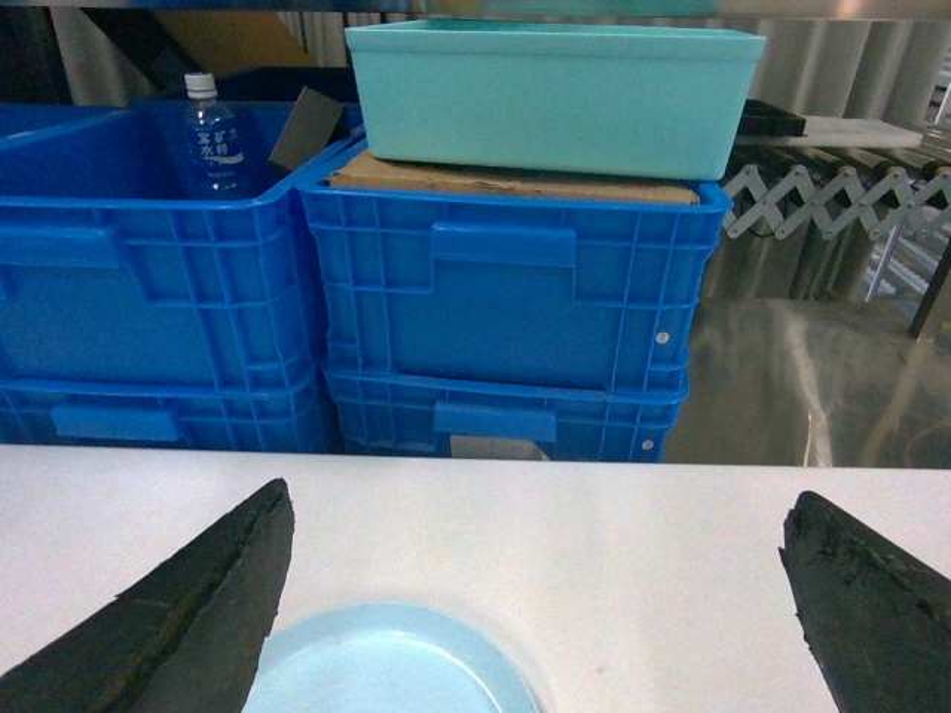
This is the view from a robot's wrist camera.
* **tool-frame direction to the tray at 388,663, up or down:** down
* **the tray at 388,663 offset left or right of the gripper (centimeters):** 6.6 to the left
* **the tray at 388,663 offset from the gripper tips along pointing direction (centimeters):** 13.1
